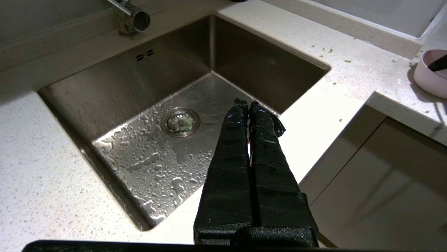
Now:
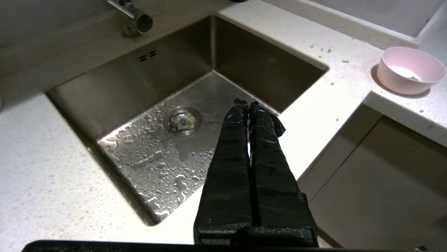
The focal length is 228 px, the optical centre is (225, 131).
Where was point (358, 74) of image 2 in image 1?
[360, 73]
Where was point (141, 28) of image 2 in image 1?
[139, 26]
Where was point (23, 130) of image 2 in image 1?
[12, 129]
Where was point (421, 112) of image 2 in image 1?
[426, 112]
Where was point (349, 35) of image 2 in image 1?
[351, 35]
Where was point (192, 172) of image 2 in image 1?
[190, 174]
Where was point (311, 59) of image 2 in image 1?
[312, 59]
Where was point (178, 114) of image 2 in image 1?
[176, 115]
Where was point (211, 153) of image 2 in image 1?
[209, 155]
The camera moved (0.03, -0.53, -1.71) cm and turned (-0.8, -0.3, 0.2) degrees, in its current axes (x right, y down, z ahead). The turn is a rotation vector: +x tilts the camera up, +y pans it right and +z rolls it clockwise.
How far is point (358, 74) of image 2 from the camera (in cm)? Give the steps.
In image 1: (360, 73)
Lens distortion: small
With the camera's turn undone = (360, 73) rotated by (0.8, 0.3, -0.2) degrees = (362, 69)
Shift in y = 69 - 74 = -5 px, too small to triangulate
Depth by eye ≈ 51.1 cm
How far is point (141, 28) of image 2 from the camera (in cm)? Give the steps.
In image 1: (139, 26)
Lens distortion: small
With the camera's turn undone = (139, 26) rotated by (0.8, 0.3, -0.2) degrees = (139, 23)
Shift in y = 23 - 28 = -5 px, too small to triangulate
Depth by eye ≈ 52.5 cm
